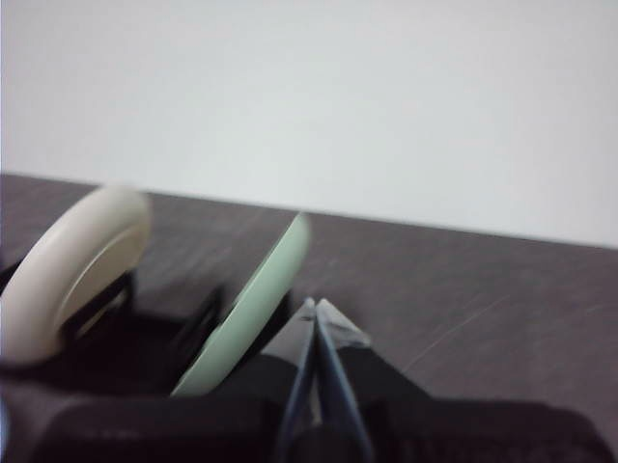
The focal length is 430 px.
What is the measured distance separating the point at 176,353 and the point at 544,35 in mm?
686

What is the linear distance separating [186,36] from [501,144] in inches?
22.50

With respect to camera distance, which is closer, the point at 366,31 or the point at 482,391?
the point at 482,391

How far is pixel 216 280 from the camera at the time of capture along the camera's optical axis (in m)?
0.605

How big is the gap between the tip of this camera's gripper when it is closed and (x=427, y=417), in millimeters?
79

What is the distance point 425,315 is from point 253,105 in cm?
48.0

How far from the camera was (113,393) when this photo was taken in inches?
15.66

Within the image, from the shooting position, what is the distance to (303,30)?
0.726m

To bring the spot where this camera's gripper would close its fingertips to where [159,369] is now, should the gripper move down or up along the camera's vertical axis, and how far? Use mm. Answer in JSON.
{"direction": "down", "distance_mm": 115}

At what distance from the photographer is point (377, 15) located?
2.298 feet

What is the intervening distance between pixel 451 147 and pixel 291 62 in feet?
1.024

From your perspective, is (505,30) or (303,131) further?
(303,131)

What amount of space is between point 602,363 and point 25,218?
0.866m

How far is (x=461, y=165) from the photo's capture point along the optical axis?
0.763m

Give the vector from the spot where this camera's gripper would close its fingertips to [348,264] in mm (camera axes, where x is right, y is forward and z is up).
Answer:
(48, 524, -27)

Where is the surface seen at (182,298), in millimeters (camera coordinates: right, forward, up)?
(-173, 563, -88)

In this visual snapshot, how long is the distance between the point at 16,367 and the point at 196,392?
0.214 meters

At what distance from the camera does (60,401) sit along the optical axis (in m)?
0.400

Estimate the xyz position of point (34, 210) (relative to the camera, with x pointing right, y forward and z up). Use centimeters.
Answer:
(-49.9, 77.3, 3.4)

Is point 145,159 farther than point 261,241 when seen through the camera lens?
Yes

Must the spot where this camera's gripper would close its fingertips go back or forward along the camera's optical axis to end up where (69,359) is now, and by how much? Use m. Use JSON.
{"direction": "forward", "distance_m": 0.264}

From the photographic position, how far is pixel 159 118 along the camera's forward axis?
82.4 centimetres

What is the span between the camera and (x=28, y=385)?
16.31 inches

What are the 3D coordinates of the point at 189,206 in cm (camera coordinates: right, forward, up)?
(-24.0, 82.4, 4.4)

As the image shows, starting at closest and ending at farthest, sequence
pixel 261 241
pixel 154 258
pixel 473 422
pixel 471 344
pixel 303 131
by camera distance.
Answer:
pixel 473 422 < pixel 471 344 < pixel 154 258 < pixel 261 241 < pixel 303 131

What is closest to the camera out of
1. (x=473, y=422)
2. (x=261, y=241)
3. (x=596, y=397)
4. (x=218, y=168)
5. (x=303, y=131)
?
(x=473, y=422)

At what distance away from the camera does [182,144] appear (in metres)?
0.837
